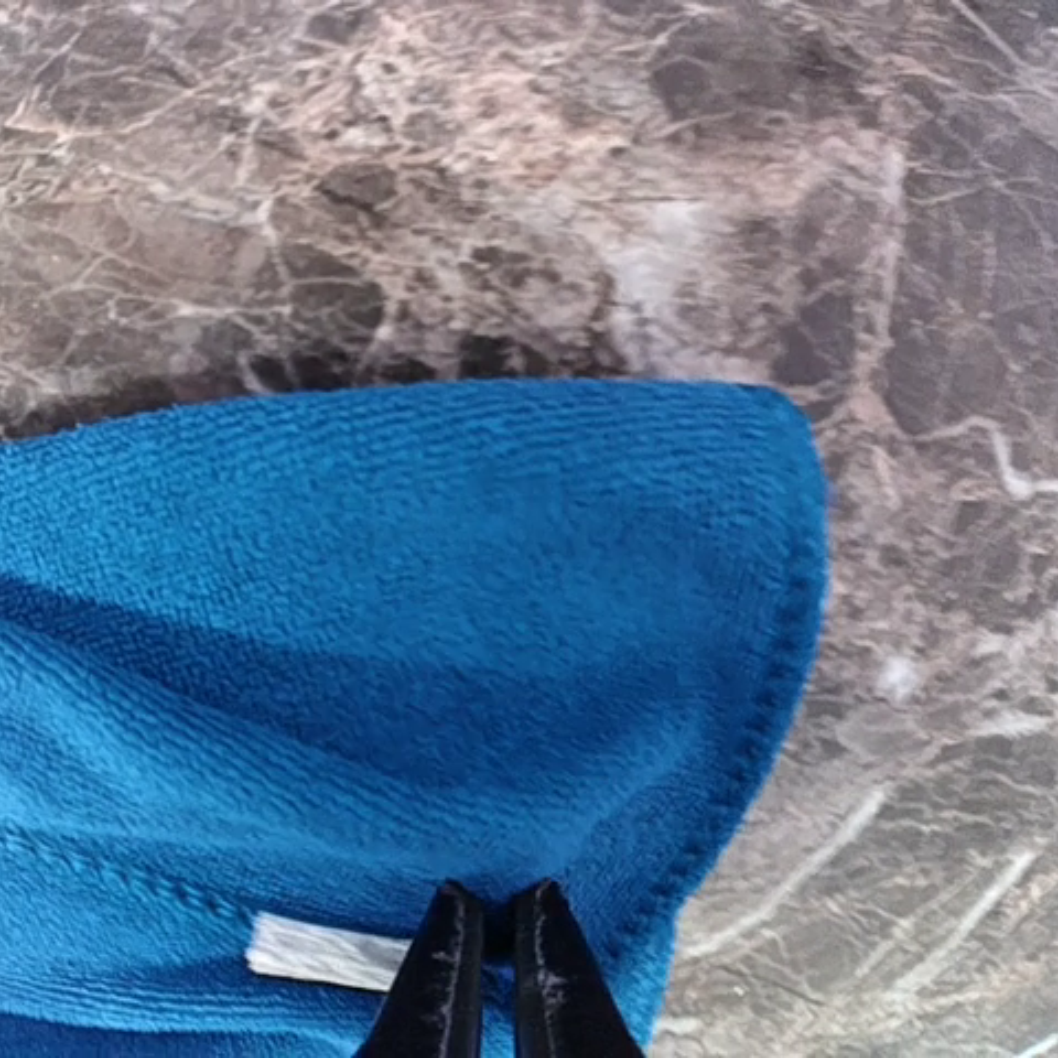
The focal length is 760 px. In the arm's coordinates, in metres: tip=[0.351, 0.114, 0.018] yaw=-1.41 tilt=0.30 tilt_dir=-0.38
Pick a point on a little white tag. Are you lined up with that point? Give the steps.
Little white tag: at (287, 948)
Spot straight below the gripper: (492, 891)
Offset right in the picture: about -0.029 m
Offset up in the picture: about -0.004 m
Picture right, in the arm's axes = (cos(yaw), sin(yaw)) = (cos(-1.41), sin(-1.41)) = (0.160, -0.987)
Picture up, in the arm's axes = (-sin(yaw), cos(yaw)) = (0.987, 0.160)
Move = offset right * picture right + offset up * picture up = -0.029 * (0.160, -0.987) + (-0.004) * (0.987, 0.160) = (-0.009, 0.028) m
Goal = tip + move = (0.351, 0.114) + (-0.009, 0.028) = (0.342, 0.142) m
Length of the move = sqrt((-0.009)^2 + 0.028^2) = 0.029 m
Lined up (within 0.02 m)? 0.029 >= 0.02, so no
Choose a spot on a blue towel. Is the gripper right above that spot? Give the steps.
Blue towel: at (166, 677)
Spot straight below the gripper: (492, 891)
Offset right in the picture: about -0.038 m
Offset up in the picture: about 0.038 m
Picture right, in the arm's axes = (cos(yaw), sin(yaw)) = (cos(-1.41), sin(-1.41)) = (0.160, -0.987)
Picture up, in the arm's axes = (-sin(yaw), cos(yaw)) = (0.987, 0.160)
Move = offset right * picture right + offset up * picture up = -0.038 * (0.160, -0.987) + 0.038 * (0.987, 0.160) = (0.031, 0.044) m
Goal = tip + move = (0.351, 0.114) + (0.031, 0.044) = (0.382, 0.158) m
Length of the move = sqrt(0.031^2 + 0.044^2) = 0.054 m
Lined up (within 0.02 m)? 0.054 >= 0.02, so no
